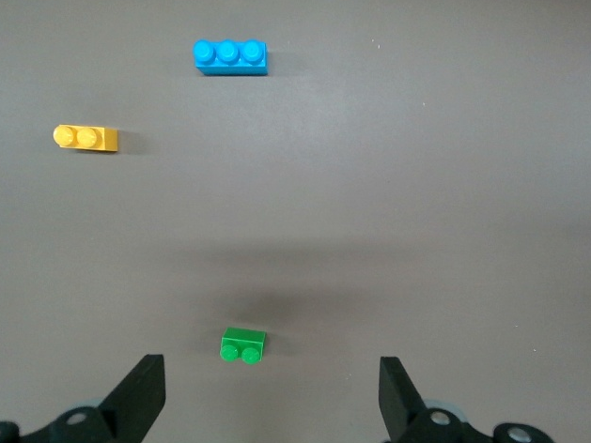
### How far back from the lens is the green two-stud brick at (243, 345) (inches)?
Approximately 21.1in

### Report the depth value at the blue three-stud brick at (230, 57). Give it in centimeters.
Approximately 47.0cm

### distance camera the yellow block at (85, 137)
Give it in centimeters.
Approximately 48.8cm

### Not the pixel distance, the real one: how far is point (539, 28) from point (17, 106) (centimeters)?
Approximately 75.8cm

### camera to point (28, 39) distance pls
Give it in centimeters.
Approximately 51.7cm

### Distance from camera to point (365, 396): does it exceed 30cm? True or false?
True

